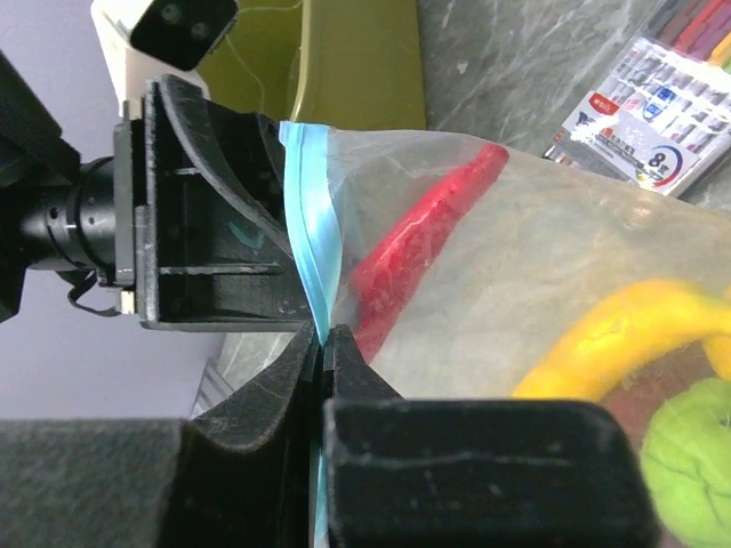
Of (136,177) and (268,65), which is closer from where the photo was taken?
(136,177)

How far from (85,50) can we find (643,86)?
593mm

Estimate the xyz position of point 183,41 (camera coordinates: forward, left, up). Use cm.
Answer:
(21.7, 8.2, 10.4)

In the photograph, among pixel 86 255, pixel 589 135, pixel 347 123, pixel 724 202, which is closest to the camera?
pixel 86 255

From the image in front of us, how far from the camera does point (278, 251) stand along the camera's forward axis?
0.191m

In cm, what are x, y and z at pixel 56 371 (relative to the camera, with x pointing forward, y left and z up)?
(63.5, 40.9, -12.9)

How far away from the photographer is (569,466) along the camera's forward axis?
0.033 meters

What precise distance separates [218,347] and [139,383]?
0.122 m

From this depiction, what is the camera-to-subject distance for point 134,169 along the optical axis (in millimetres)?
197

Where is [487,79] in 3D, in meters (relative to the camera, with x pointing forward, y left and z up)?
(0.441, -0.107, 0.173)

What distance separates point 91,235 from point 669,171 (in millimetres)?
316

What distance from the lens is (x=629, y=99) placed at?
0.323 m

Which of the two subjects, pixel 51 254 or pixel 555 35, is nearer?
pixel 51 254

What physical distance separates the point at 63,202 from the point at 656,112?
338 mm

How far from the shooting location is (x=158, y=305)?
0.616ft

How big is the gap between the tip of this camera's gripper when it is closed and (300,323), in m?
0.041

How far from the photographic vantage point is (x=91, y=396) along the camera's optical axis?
670 mm

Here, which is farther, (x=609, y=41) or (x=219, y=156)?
(x=609, y=41)

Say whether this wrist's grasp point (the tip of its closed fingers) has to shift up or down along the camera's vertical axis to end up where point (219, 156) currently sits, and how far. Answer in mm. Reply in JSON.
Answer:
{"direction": "up", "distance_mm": 64}

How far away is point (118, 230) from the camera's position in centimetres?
20.1

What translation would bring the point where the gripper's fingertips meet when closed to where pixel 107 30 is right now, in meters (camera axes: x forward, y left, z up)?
(0.051, 0.096, 0.120)

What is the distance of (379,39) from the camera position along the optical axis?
425 mm

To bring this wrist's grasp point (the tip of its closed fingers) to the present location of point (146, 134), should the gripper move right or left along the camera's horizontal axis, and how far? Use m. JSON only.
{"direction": "left", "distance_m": 0.073}

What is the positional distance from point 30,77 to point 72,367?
1.199 feet

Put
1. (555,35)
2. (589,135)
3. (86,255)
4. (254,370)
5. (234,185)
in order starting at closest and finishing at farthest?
(234,185)
(86,255)
(589,135)
(555,35)
(254,370)

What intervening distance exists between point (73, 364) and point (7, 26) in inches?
16.29

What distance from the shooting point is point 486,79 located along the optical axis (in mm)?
441
